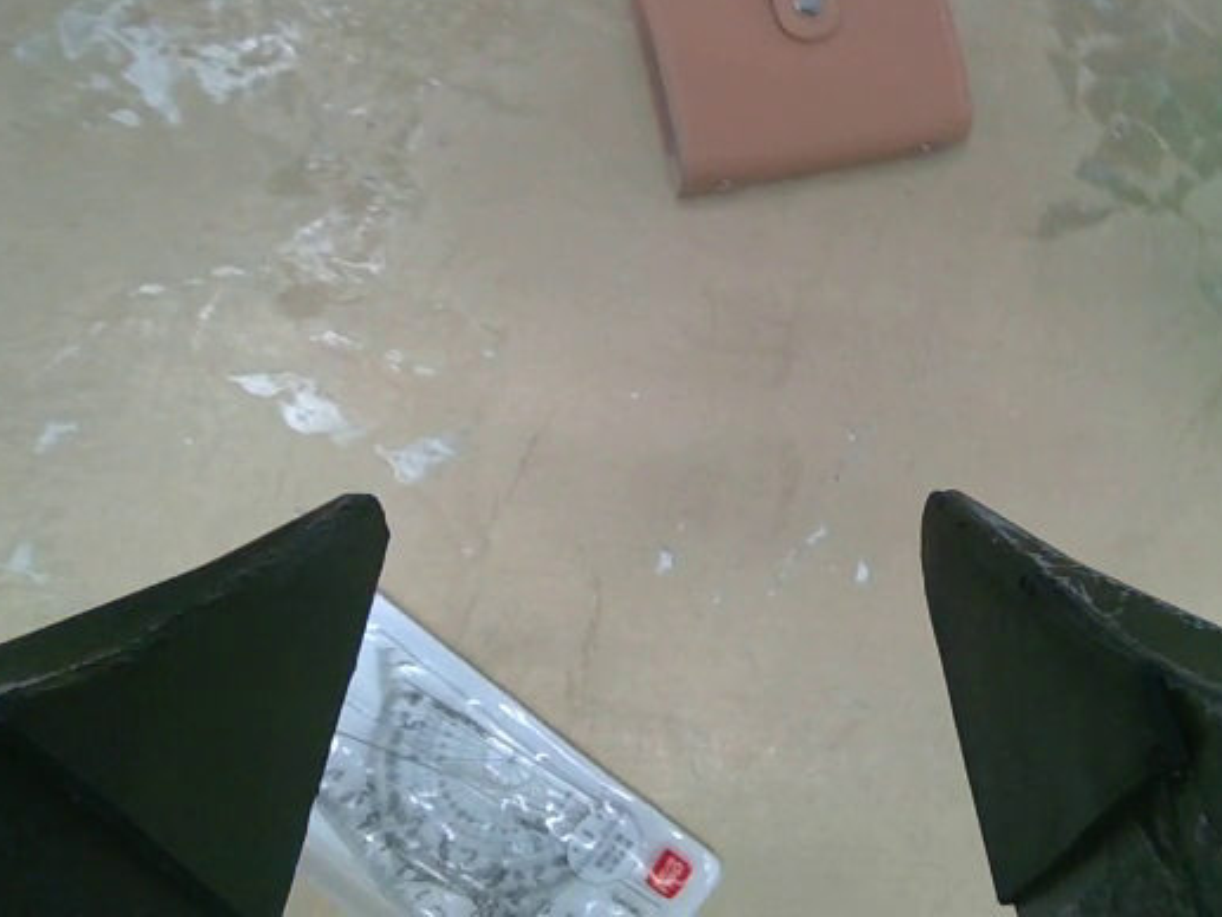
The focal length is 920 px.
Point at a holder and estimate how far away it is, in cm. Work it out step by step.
Position in the image: (804, 57)
Edge pixels: (650, 80), (954, 19)
Apparent span = √((954 − 650)² + (80 − 19)²) = 310 px
Real span ≈ 10.7 cm
Depth = focal length × real span / apparent span = 920 × 10.7 / 310 = 31.8 cm
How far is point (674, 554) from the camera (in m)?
0.312
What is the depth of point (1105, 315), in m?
0.346
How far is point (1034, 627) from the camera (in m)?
0.099
